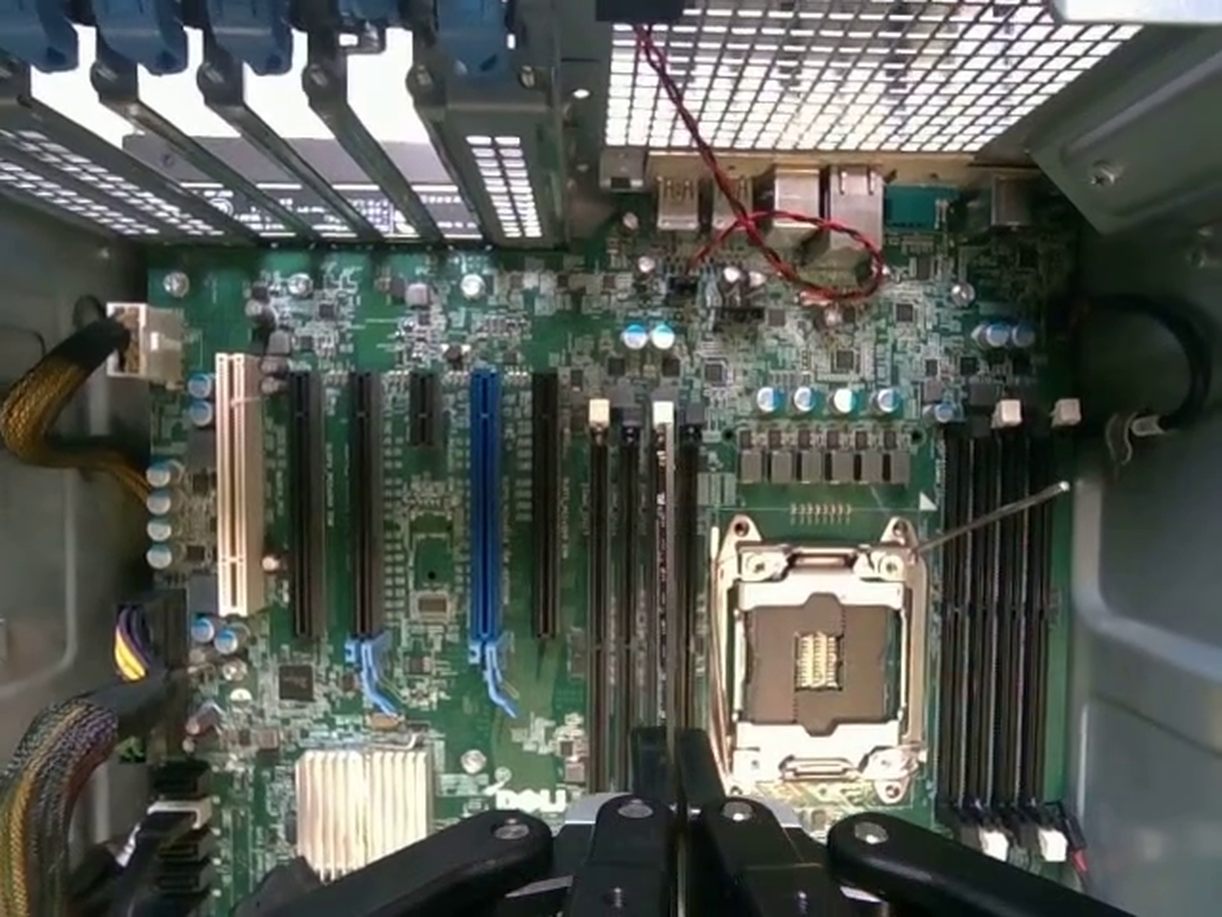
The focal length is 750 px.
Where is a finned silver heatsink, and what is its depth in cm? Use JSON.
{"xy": [361, 803], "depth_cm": 25.5}
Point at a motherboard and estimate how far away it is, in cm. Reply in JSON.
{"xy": [438, 365], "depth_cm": 25.9}
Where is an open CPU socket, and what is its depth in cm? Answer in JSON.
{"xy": [818, 652], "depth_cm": 26.3}
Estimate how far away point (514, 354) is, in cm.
25.9
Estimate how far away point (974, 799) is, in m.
0.263
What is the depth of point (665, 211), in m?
0.242
